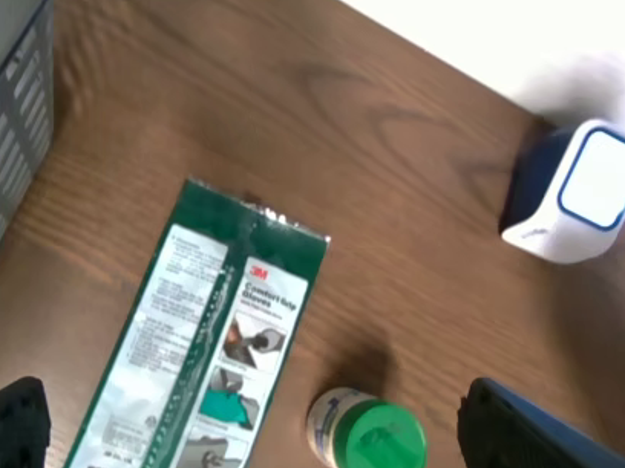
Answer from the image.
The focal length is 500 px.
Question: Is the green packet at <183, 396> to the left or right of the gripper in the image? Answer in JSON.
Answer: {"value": "left"}

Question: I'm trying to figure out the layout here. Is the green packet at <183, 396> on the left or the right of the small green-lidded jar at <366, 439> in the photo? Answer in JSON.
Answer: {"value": "left"}

